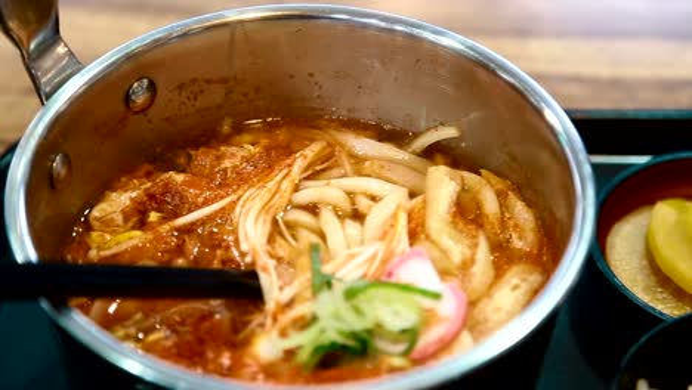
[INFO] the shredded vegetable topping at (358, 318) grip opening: 4.7 cm
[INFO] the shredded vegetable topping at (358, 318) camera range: 39.1 cm
